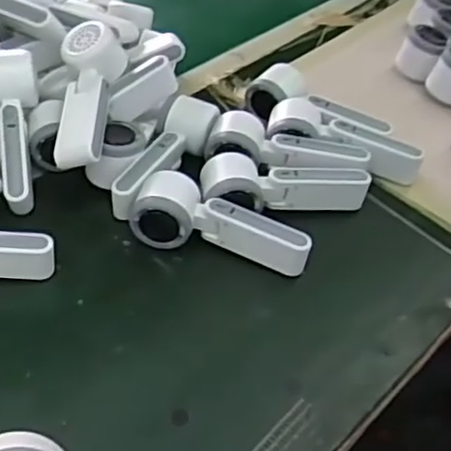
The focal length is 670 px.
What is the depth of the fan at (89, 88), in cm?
66.1
